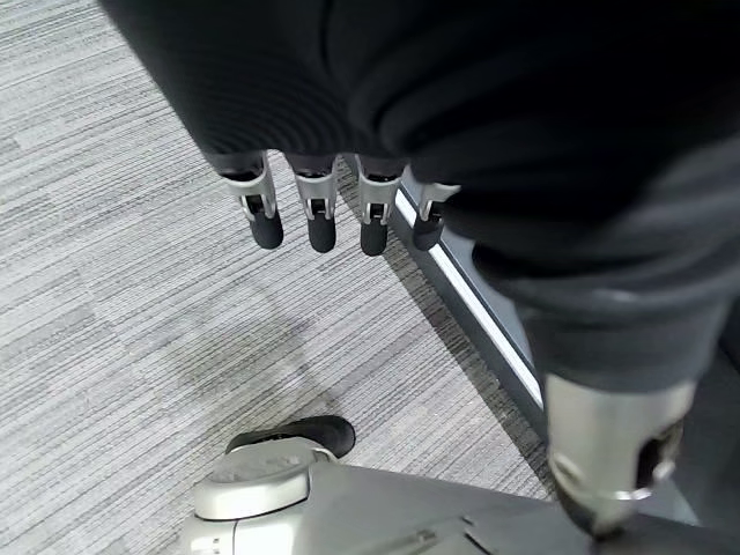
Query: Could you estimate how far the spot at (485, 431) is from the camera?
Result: 0.601 m from the camera.
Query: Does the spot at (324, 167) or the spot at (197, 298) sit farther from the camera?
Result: I think the spot at (197, 298).
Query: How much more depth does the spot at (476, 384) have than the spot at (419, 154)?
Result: About 0.549 m.
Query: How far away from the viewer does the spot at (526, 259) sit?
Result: Depth: 0.064 m.
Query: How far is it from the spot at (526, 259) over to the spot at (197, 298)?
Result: 0.595 m
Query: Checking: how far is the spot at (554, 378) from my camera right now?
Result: Roughly 0.080 m from the viewpoint.
